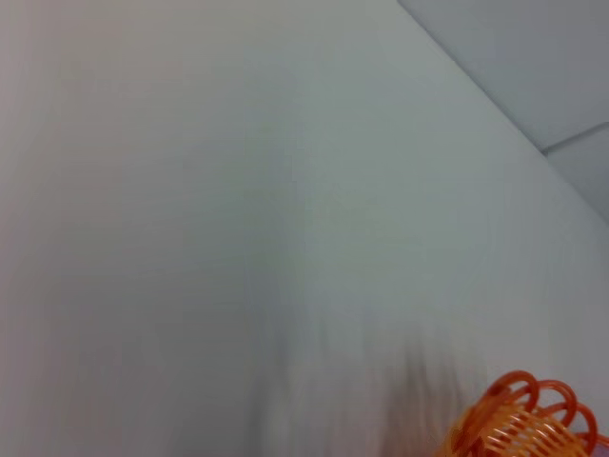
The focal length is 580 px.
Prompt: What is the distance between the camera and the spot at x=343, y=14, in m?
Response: ~0.32 m

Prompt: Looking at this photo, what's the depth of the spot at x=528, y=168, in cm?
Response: ~48 cm

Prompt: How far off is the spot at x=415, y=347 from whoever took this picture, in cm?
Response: ~24 cm

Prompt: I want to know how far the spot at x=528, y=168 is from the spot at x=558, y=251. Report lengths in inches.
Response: ~3 in

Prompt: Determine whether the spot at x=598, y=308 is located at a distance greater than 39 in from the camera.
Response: No

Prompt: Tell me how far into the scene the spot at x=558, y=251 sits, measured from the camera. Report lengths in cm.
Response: ~46 cm

